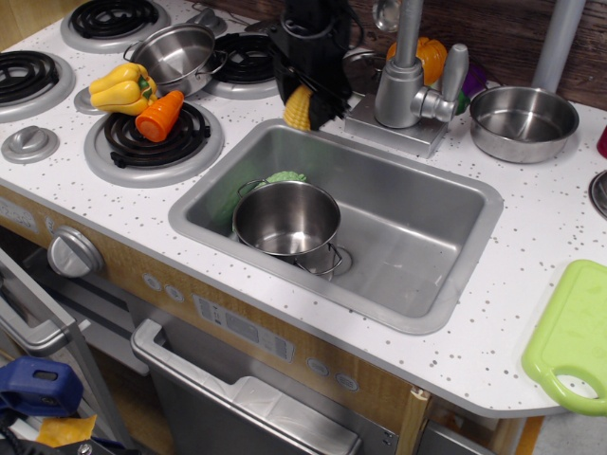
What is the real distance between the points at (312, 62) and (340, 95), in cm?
3.6
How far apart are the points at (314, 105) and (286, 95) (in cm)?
5.4
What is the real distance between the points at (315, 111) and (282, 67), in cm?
4.9
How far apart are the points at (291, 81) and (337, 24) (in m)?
0.103
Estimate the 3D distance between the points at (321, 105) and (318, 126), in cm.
3.5
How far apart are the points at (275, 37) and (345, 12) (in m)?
0.081
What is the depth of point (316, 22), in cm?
42.4
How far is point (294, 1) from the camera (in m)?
0.417
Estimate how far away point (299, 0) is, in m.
0.414
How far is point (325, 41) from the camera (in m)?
0.441
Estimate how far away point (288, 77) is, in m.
0.520
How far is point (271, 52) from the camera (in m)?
0.522
